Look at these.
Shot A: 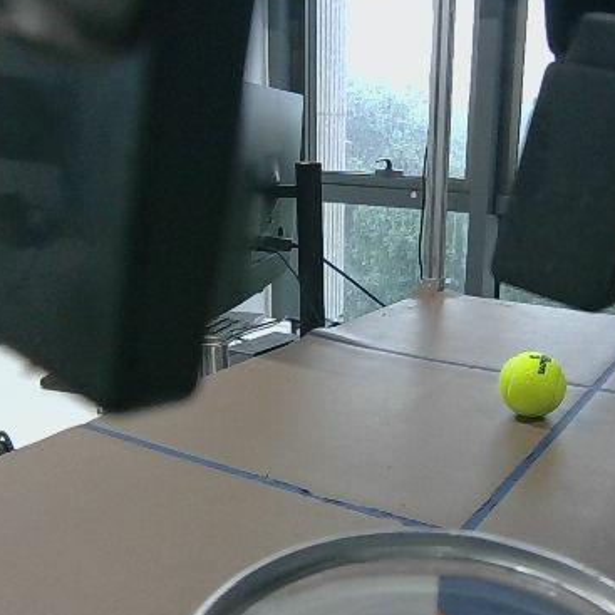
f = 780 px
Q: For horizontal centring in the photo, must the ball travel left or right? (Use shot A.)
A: left
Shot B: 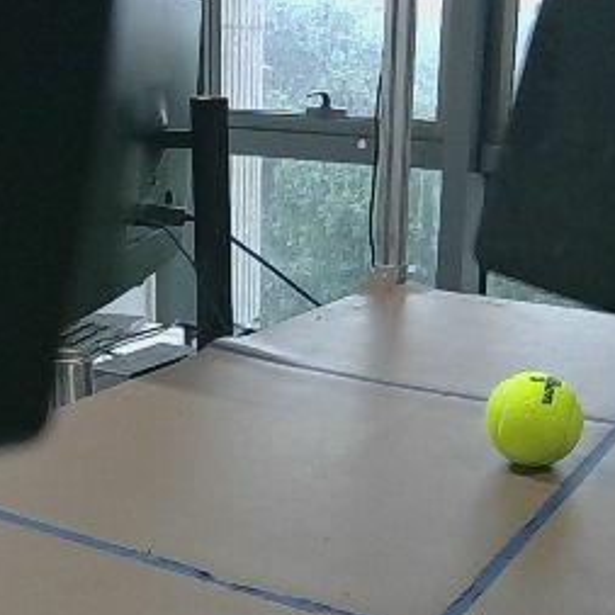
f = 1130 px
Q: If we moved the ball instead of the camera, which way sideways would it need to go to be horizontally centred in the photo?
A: left
